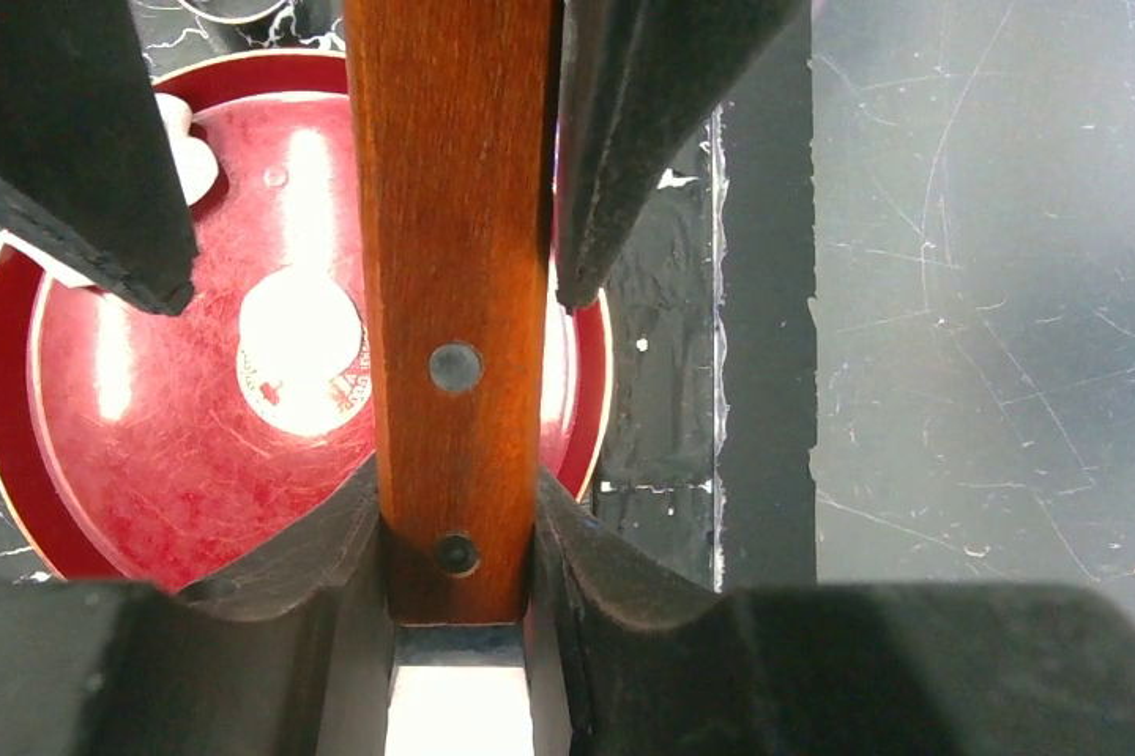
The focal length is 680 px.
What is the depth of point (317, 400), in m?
0.345
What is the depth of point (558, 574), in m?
0.082
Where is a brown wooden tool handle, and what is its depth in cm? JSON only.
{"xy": [453, 62], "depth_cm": 7.6}
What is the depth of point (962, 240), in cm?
37.1
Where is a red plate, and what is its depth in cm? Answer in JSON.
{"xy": [180, 426], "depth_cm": 34.3}
